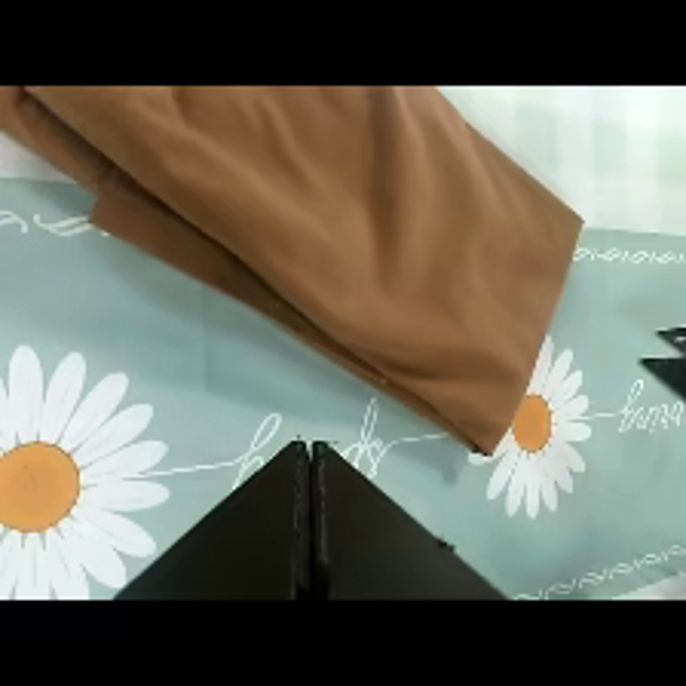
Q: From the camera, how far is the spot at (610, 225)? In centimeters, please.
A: It's roughly 52.7 cm from the lens.
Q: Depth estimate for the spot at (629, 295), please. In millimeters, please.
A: It's roughly 536 mm from the lens.
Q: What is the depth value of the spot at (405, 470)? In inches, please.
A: About 16.4 in.
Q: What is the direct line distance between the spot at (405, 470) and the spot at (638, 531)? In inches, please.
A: I get 8.9 in.
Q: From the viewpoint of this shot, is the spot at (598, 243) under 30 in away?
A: yes
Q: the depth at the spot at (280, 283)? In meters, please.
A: Approximately 0.370 m.
